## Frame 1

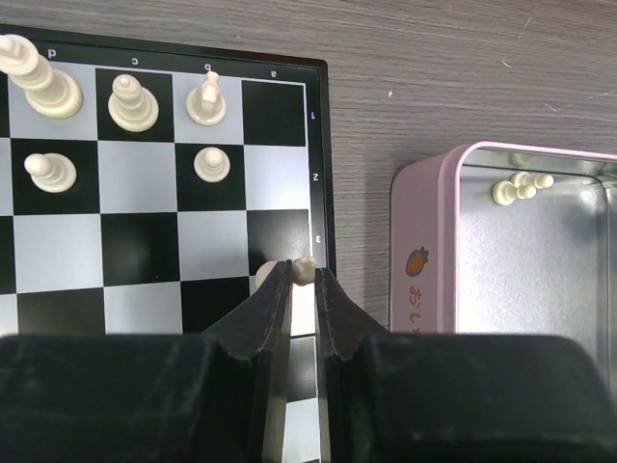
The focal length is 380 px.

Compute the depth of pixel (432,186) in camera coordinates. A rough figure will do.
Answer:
185 millimeters
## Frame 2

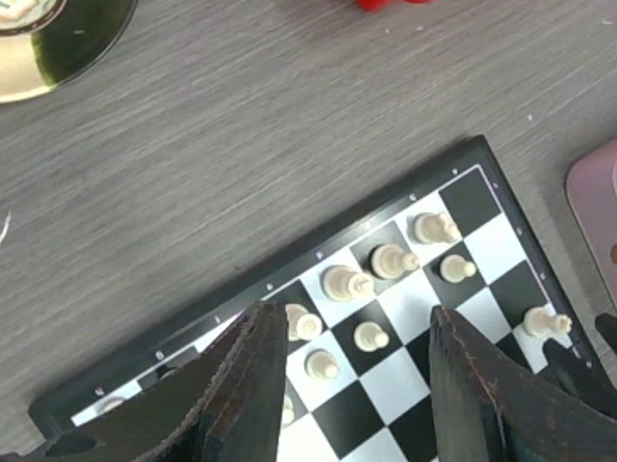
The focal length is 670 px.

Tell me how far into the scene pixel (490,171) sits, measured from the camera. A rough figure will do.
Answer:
387 millimeters
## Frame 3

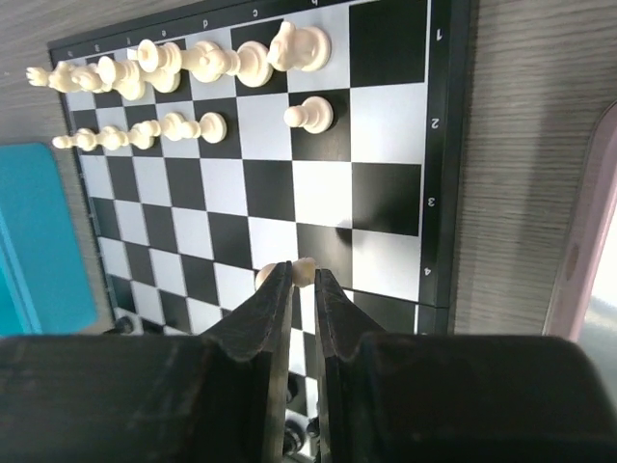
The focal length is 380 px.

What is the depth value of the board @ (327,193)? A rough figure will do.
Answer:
180 millimeters
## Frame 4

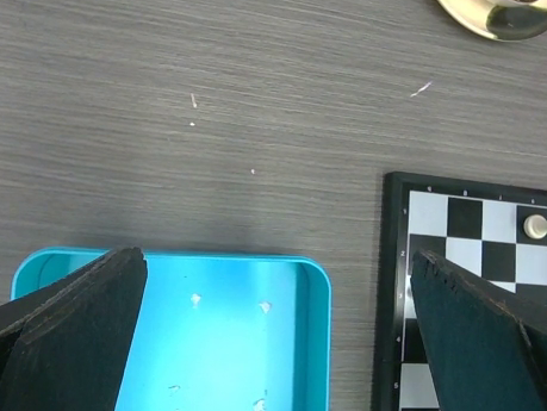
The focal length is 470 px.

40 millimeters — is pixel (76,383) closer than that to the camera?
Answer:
nope
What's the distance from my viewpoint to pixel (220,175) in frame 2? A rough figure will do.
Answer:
360 millimeters
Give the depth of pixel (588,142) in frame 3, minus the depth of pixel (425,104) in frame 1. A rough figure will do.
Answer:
-98 millimeters
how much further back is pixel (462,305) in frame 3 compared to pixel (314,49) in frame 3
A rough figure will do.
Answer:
24 millimeters
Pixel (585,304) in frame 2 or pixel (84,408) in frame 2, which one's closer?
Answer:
pixel (84,408) in frame 2
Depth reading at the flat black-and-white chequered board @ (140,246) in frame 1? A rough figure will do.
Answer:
166 millimeters
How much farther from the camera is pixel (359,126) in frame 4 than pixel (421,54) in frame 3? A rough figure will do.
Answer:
226 millimeters
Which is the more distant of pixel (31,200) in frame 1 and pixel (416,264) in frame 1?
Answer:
pixel (416,264) in frame 1
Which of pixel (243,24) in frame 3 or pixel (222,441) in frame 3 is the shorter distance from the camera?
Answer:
pixel (222,441) in frame 3
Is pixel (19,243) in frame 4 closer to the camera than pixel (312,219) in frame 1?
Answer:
nope
